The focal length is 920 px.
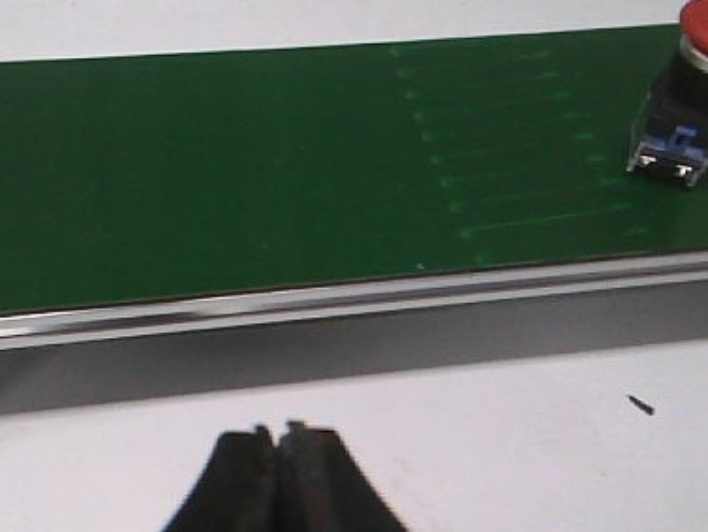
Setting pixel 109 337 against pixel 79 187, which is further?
pixel 79 187

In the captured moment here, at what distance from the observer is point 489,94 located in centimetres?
45.0

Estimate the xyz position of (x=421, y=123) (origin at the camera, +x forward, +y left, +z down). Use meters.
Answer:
(0.432, -0.031, -0.066)

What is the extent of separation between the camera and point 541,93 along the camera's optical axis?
0.455 metres

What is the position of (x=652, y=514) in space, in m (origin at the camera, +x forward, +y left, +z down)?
(0.395, -0.123, 0.103)

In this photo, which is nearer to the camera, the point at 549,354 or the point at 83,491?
the point at 83,491

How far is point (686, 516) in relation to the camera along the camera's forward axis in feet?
1.303

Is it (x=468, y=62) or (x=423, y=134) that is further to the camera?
(x=468, y=62)

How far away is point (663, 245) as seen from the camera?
39.7cm

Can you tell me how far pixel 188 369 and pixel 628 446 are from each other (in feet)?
0.644

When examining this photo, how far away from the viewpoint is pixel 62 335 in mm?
347

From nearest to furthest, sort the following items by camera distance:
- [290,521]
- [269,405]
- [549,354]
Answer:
[290,521]
[269,405]
[549,354]

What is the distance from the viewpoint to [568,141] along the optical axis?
43.4cm

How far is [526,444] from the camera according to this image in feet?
1.341

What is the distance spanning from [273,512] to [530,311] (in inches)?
14.50

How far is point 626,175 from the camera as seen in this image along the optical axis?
1.386 ft

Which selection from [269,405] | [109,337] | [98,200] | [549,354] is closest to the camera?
[109,337]

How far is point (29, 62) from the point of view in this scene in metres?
0.427

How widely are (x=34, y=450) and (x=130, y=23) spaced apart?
11.35 inches

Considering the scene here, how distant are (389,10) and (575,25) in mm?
119

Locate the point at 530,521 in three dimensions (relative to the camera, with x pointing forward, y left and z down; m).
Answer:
(0.386, -0.072, 0.105)

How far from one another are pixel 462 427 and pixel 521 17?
308 millimetres
